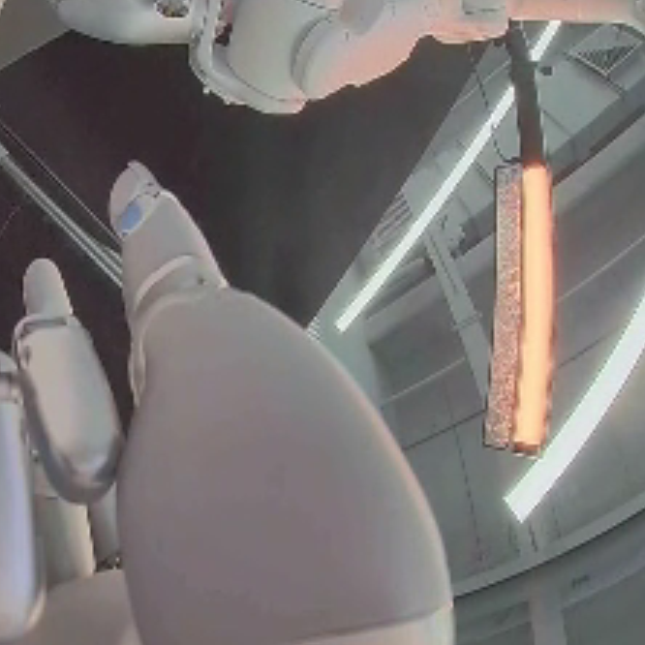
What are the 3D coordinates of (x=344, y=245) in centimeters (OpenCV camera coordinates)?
(8.9, -23.4, 154.5)

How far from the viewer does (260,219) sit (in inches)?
52.33

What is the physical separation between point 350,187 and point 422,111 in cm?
37.7

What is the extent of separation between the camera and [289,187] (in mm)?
1324

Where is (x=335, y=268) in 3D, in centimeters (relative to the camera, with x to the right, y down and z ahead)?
(5.4, -16.6, 157.2)

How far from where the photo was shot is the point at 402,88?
135.9cm

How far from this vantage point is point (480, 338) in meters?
2.61

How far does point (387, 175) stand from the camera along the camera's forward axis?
149.6 centimetres

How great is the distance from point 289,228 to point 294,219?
0.03m

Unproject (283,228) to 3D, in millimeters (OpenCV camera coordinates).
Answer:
(-131, -266, 1387)

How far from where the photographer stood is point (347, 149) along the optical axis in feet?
4.47

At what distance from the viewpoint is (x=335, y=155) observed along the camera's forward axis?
1351mm

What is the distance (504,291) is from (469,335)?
2.10 meters

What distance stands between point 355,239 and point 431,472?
187.8cm

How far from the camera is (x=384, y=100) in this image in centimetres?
134.6

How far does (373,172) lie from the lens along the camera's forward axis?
1.46 m
